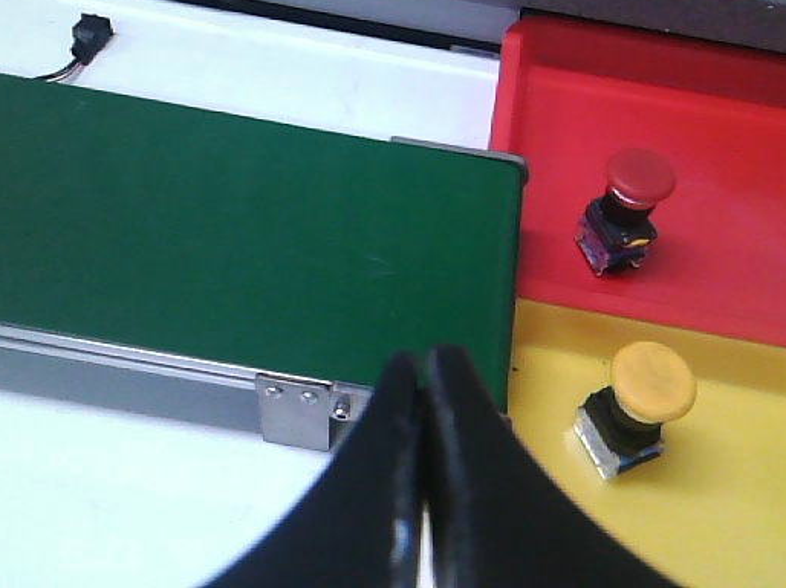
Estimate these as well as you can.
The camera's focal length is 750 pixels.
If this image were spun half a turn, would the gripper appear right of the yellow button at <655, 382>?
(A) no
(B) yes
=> B
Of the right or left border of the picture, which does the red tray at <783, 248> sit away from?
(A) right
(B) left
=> B
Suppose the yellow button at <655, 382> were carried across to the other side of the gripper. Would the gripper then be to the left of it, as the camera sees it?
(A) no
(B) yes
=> A
